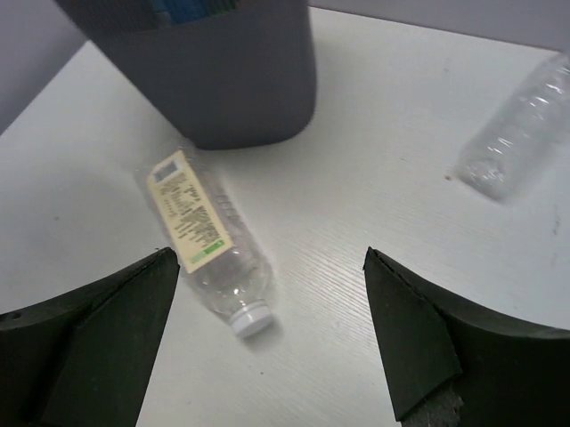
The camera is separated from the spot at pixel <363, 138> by 44 centimetres.
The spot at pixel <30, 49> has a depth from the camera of 64 centimetres.
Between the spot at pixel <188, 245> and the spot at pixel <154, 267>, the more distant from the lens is the spot at pixel <188, 245>.
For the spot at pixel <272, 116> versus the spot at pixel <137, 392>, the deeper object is the spot at pixel <272, 116>.
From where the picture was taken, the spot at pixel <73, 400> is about 8 centimetres away.
